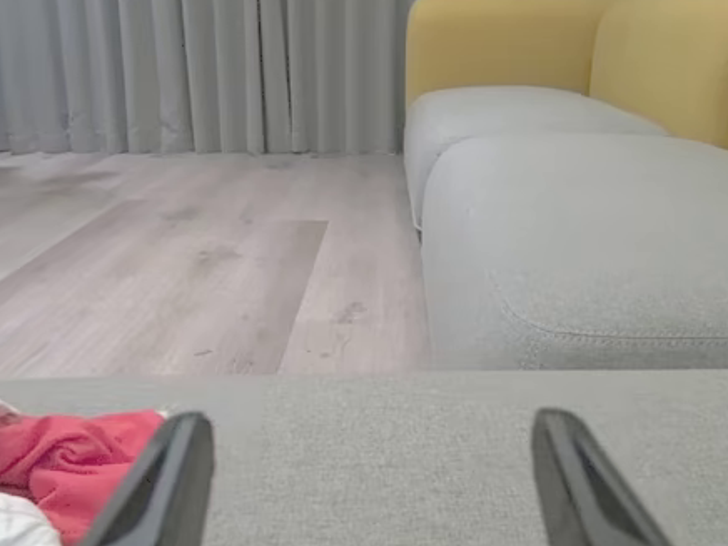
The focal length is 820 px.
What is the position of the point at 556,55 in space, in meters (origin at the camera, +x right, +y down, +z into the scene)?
(0.642, -0.716, 2.810)

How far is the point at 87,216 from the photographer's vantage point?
8.309ft

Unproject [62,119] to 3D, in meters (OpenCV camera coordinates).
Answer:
(-1.353, -0.683, 3.768)

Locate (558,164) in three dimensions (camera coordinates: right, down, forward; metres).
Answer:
(0.284, -0.156, 1.218)

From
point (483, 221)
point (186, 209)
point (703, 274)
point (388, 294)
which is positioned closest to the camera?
point (703, 274)

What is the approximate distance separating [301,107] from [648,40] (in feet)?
6.08

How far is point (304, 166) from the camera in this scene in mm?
3428

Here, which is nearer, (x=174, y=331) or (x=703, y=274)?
(x=703, y=274)

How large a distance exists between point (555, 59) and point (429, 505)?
2.69 m

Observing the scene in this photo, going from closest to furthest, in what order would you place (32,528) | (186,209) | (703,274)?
1. (32,528)
2. (703,274)
3. (186,209)

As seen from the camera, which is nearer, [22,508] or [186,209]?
[22,508]

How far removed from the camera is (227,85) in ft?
12.23

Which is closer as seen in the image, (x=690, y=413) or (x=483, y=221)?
(x=690, y=413)

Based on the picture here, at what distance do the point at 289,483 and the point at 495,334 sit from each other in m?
0.41

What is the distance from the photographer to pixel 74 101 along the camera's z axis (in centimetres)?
375.1

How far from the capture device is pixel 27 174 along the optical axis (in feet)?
10.73

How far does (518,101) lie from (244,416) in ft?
6.53

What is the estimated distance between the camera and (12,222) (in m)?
2.49

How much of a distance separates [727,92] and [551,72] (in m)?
1.17

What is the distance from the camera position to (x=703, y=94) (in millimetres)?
1781

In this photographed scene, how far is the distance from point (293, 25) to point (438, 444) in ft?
11.47

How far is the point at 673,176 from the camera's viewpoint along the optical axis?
1121mm

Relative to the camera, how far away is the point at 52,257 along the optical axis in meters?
2.09
